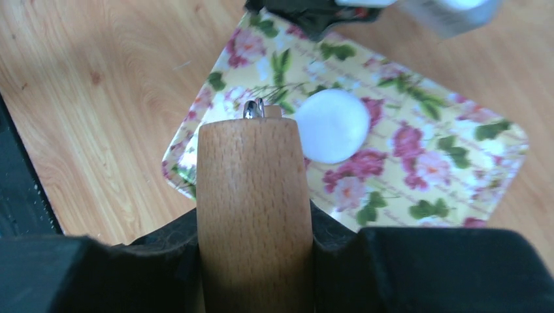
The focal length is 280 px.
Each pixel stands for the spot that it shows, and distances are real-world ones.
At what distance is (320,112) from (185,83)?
152 millimetres

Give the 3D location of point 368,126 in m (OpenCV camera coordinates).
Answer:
(0.094, -0.028, 0.278)

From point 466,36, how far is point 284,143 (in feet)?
0.964

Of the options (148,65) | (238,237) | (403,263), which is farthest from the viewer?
(148,65)

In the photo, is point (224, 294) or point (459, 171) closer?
point (224, 294)

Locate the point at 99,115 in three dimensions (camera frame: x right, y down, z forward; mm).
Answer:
(-199, -45, 318)

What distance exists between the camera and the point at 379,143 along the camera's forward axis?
0.906 feet

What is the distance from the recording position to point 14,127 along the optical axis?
13.00 inches

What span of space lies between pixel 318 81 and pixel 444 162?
146 millimetres

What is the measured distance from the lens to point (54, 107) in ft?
1.067

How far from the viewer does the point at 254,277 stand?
0.072 meters

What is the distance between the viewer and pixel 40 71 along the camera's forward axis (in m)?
0.329

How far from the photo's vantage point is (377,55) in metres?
0.269

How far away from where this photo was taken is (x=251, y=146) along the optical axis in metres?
0.076

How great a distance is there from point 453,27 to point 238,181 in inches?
5.63

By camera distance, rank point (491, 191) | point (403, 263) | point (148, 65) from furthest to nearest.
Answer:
1. point (148, 65)
2. point (491, 191)
3. point (403, 263)

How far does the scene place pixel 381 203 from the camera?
0.897 feet

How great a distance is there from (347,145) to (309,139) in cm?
3.6

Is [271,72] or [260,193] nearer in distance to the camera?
[260,193]

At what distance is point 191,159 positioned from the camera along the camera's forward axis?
0.288 meters

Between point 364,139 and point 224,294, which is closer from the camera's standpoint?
point 224,294

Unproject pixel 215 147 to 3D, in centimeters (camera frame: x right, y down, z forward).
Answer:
(-1.6, -0.2, 7.8)

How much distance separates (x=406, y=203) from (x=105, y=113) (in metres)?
0.337
